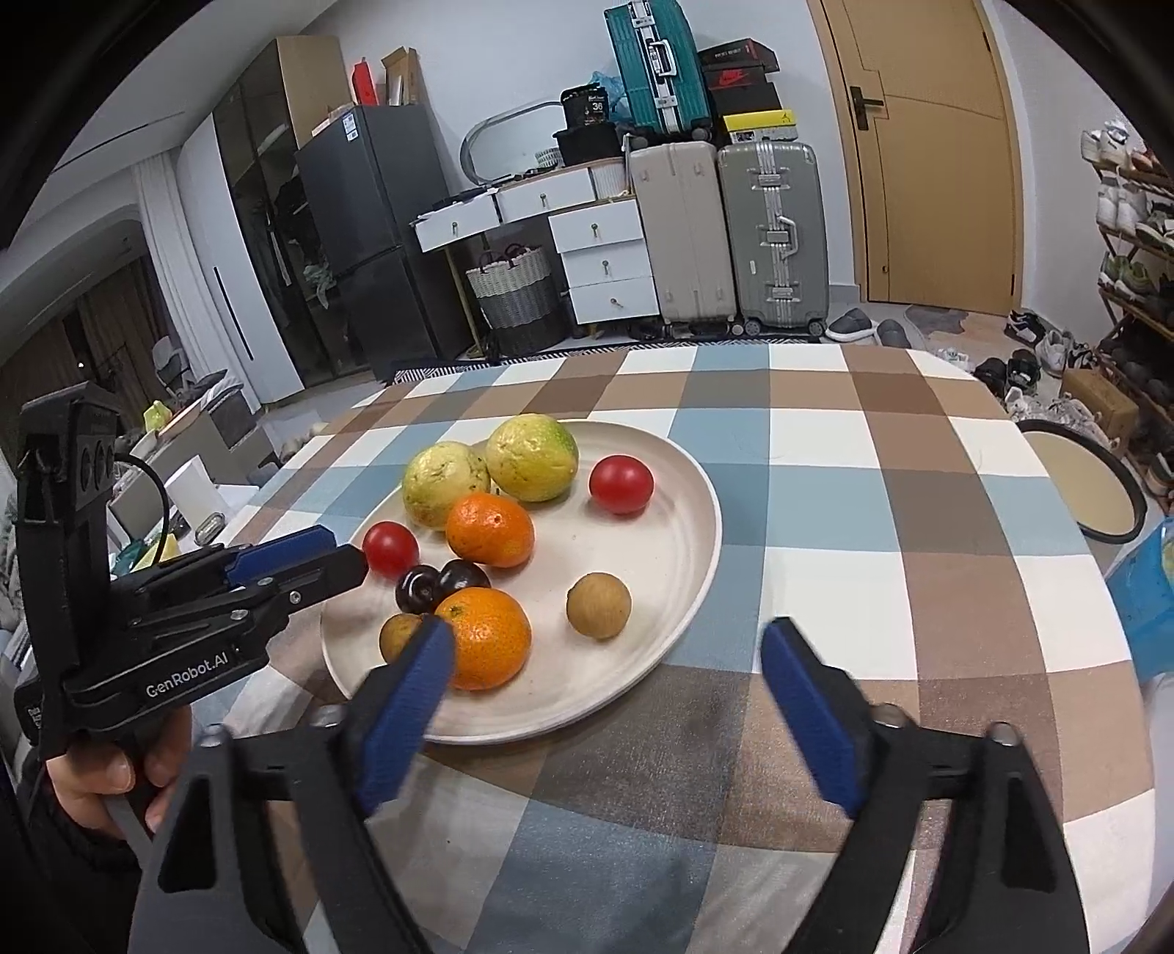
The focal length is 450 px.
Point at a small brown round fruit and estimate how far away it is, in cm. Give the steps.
Location: (596, 601)
Edges: (587, 635), (609, 573)
Size in pixels = sqrt((609 - 587)**2 + (635 - 573)**2) = 66 px
Actual size ~ 2.5 cm
Distance from the camera = focal length * actual size / size in pixels = 450 * 2.5 / 66 = 17.0 cm
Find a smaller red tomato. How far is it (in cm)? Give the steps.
Location: (621, 485)
Edges: (594, 468), (648, 500)
Size in pixels = sqrt((648 - 594)**2 + (500 - 468)**2) = 63 px
Actual size ~ 3.1 cm
Distance from the camera = focal length * actual size / size in pixels = 450 * 3.1 / 63 = 22.1 cm
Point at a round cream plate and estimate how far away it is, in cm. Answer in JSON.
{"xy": [662, 551], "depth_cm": 20.2}
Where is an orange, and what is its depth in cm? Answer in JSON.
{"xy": [491, 627], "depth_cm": 15.1}
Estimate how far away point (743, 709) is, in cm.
14.1
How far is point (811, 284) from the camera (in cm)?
132.2
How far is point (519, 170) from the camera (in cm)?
163.6
